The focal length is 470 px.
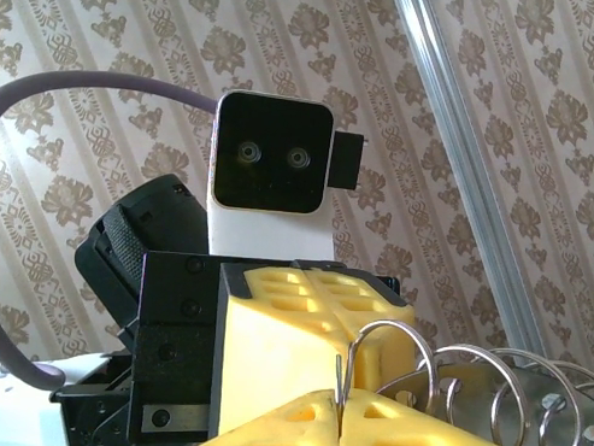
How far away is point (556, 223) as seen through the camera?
660mm

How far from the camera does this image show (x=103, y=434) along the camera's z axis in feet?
0.81

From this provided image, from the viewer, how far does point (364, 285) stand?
0.15 m

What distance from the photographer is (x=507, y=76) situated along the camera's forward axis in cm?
64.6

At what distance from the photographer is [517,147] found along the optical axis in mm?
679

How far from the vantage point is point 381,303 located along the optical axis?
13.3 centimetres

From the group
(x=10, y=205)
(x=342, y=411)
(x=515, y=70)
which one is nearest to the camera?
(x=342, y=411)

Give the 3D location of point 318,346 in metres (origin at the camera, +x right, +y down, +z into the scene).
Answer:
(0.005, 0.026, 0.098)

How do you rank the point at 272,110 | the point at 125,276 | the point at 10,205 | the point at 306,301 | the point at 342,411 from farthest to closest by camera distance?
the point at 10,205
the point at 125,276
the point at 272,110
the point at 306,301
the point at 342,411

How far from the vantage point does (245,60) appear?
730 mm

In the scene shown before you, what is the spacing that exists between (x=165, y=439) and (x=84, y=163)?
603 mm

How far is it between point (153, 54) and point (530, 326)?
758 millimetres

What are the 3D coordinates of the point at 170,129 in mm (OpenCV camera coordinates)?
(-185, -137, 712)

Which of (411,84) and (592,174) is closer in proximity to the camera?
(592,174)

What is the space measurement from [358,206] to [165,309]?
625mm

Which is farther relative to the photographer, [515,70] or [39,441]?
[515,70]

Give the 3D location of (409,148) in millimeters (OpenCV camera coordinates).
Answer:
(189, -124, 783)

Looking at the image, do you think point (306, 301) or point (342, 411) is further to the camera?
point (306, 301)

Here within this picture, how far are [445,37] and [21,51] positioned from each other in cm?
62.4

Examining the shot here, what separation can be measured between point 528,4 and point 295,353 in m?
0.62

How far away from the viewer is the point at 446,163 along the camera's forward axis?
2.610 feet

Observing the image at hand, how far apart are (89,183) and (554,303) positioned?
734mm

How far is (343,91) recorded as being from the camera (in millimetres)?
762
